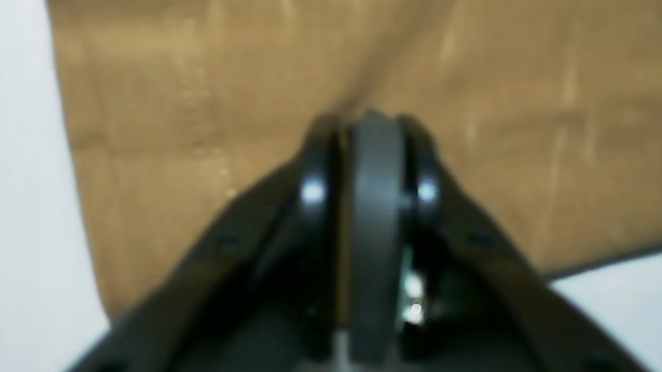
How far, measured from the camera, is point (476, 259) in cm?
8.2

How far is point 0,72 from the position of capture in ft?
0.347

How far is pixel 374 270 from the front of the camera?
9.7cm

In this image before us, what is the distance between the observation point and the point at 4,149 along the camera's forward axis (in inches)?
4.24

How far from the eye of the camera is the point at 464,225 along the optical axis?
9.1cm

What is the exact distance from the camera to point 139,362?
66 mm
